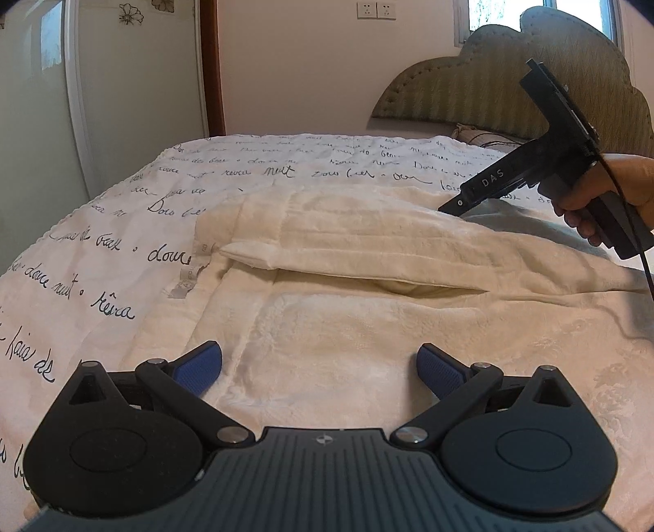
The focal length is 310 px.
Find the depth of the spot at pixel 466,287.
I'd estimate 6.8 inches.
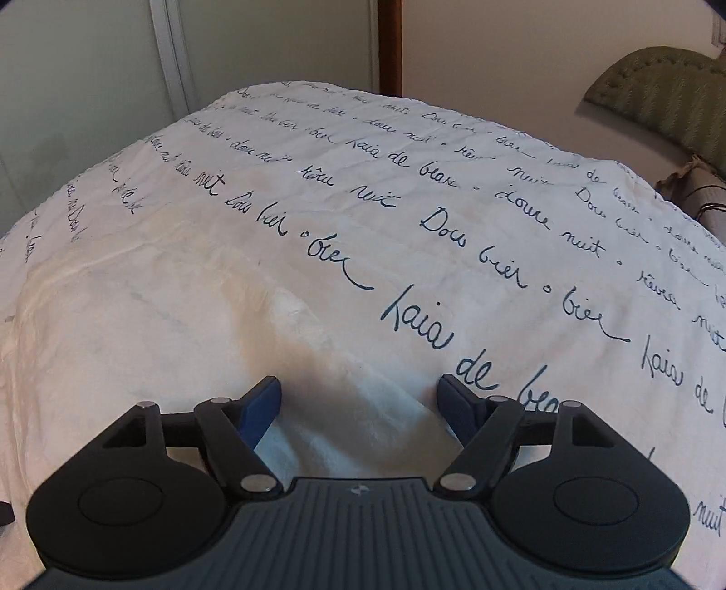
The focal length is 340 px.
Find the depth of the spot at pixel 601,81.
I'd estimate 24.9 inches.
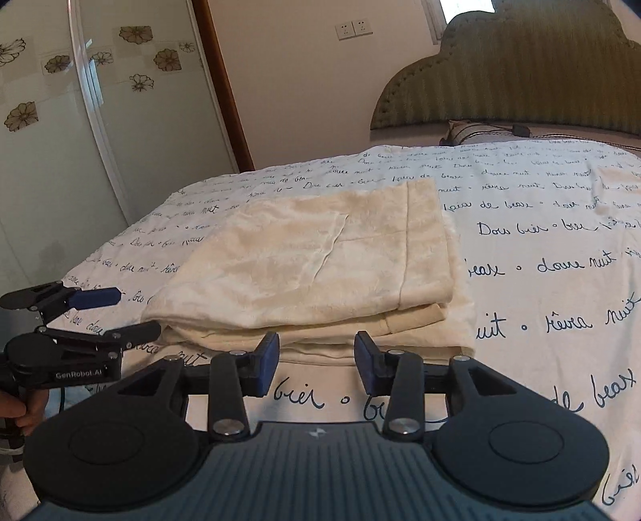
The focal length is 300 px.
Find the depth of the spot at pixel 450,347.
I'd estimate 6.1 inches.
